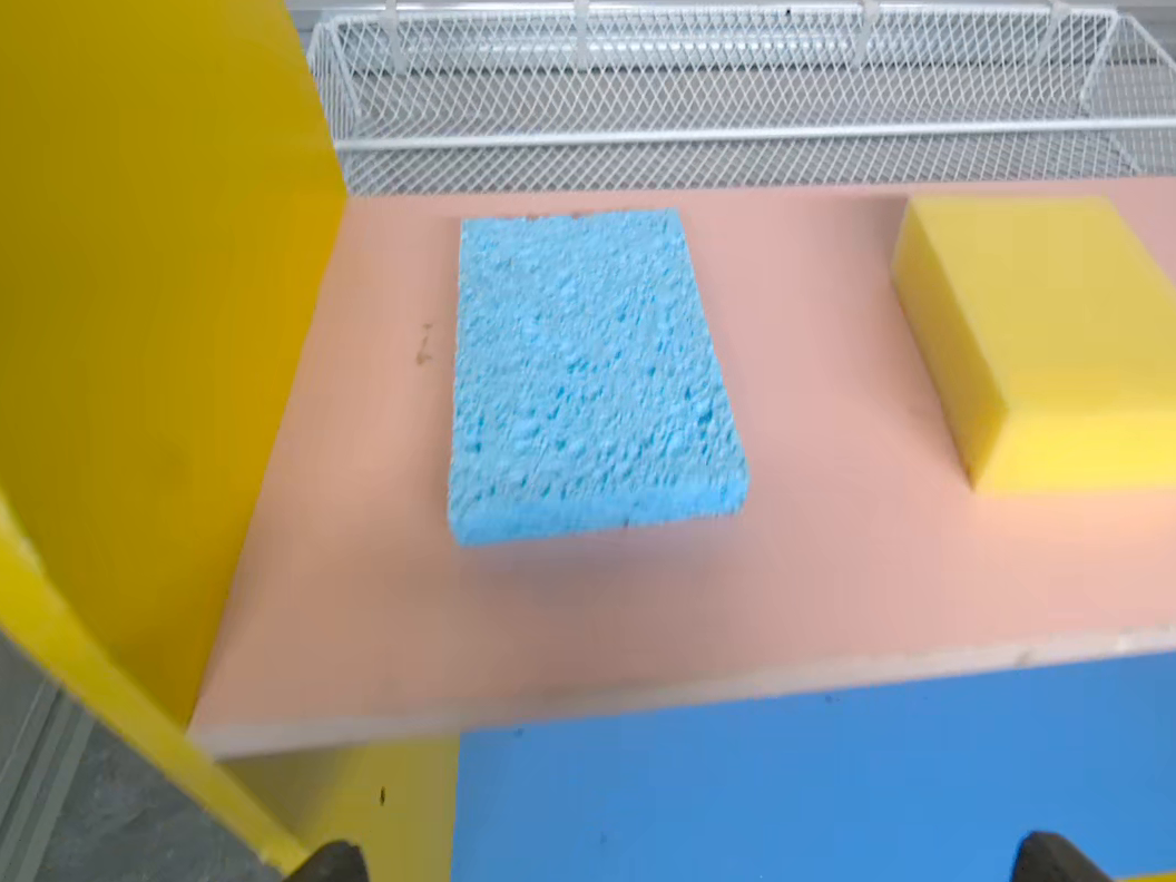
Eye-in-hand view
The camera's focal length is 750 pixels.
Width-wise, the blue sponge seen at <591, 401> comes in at 7.2 cm.
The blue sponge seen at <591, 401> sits 20.3 cm from the camera.
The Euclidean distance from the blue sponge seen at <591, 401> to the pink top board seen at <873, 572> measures 8.5 cm.
